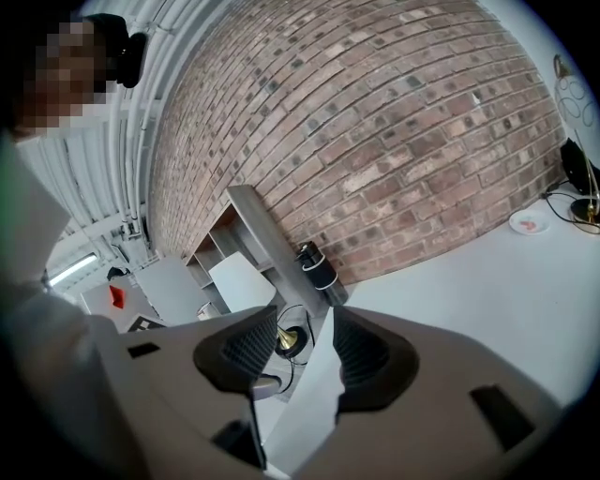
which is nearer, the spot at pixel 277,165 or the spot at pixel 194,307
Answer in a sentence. The nearer one is the spot at pixel 277,165.
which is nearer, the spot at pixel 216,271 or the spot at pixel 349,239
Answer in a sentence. The nearer one is the spot at pixel 216,271.
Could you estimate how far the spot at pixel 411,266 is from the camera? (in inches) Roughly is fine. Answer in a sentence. The spot at pixel 411,266 sits about 17 in away.
